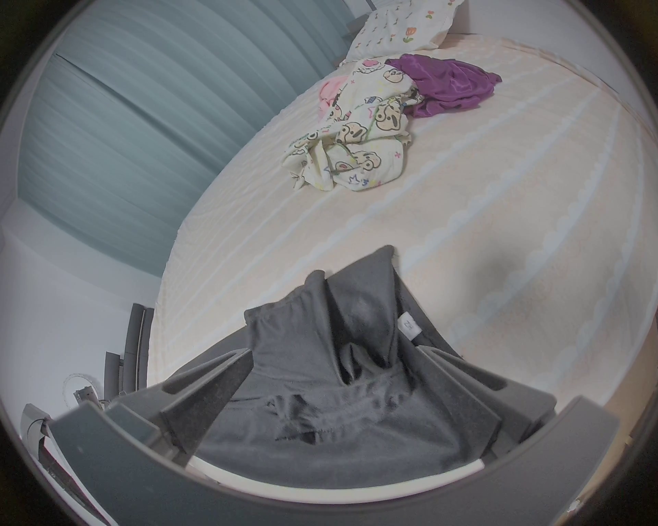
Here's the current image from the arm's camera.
The distance from the camera to point [367, 141] is 21.1 centimetres.
The z-distance from the camera to point [191, 262] is 55.9 centimetres.
The distance from the camera to point [334, 245] is 21.6 centimetres.
Along the camera's viewing axis, point [360, 177] is 22.7 centimetres out.
From the viewpoint of this photo, point [280, 198] is 34.0 centimetres away.
As far as I can tell, point [168, 313] is 55.4 centimetres from the camera.
Point [202, 350] lies at roughly 30.5 centimetres from the camera.
